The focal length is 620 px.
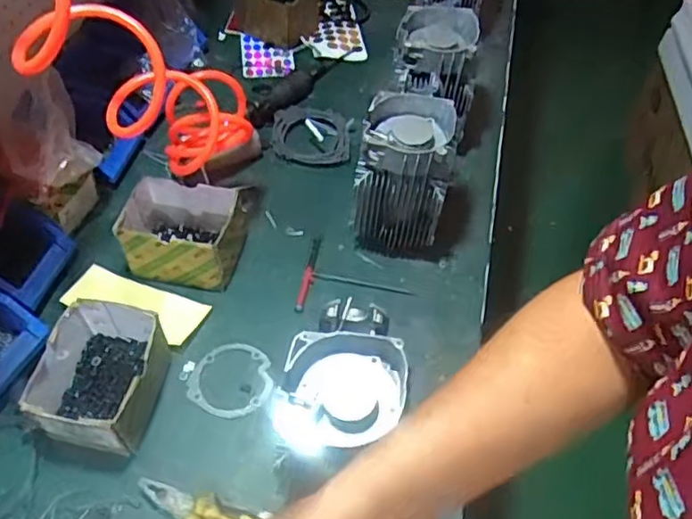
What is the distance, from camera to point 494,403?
379 millimetres

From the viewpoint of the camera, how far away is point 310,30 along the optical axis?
1.160 metres

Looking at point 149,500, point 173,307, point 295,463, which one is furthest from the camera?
point 173,307

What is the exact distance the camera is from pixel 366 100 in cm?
107.4

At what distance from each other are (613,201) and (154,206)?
177.0 centimetres

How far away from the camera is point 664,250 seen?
0.333m

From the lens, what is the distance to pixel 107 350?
76.5 centimetres

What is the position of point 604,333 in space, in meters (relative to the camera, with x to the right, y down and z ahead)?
(0.156, 0.045, 0.373)

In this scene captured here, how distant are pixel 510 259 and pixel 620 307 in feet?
6.285

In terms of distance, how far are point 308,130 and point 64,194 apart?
0.385m

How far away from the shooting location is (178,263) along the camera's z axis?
802mm

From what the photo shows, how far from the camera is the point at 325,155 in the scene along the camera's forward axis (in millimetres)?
1001

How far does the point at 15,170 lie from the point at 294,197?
0.381 meters

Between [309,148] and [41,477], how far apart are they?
60.1 cm

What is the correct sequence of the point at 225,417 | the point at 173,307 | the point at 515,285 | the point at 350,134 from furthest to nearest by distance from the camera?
the point at 515,285 > the point at 350,134 > the point at 173,307 > the point at 225,417

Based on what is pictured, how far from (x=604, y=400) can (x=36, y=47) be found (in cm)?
51.1

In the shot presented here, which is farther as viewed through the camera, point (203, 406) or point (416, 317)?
point (416, 317)

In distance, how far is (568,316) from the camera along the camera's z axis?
15.48 inches

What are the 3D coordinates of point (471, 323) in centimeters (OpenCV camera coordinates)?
(17.6, 8.9, 86.6)

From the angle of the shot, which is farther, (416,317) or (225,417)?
(416,317)

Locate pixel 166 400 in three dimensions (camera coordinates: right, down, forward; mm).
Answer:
(-217, 171, 747)

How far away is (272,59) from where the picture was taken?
1131 mm
